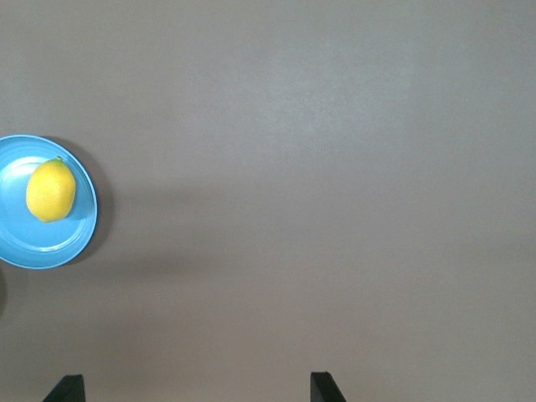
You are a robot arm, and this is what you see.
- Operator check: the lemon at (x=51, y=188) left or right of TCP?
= left
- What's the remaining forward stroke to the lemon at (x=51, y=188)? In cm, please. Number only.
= 36.7
